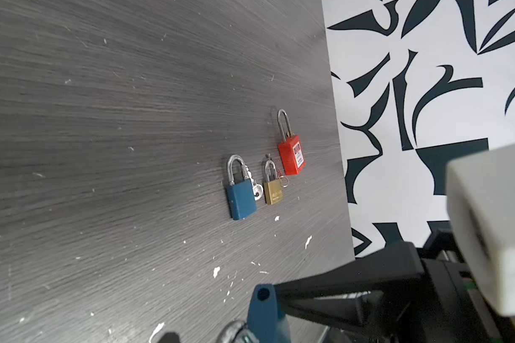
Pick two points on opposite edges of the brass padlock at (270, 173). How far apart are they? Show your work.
Actual size ~ 6.1 cm
Opposite edges: (267, 155), (275, 203)
Size in the image = sqrt((275 - 267)**2 + (203 - 155)**2) = 49 px
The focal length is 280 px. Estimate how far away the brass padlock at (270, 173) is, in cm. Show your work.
Distance = focal length * actual size / size in the image = 280 * 6.1 / 49 = 34.9 cm
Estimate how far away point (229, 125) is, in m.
0.312
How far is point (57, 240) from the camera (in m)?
0.160
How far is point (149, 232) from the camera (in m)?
0.212
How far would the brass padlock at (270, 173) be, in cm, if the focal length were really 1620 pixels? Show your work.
Distance = focal length * actual size / size in the image = 1620 * 6.1 / 49 = 201.7 cm
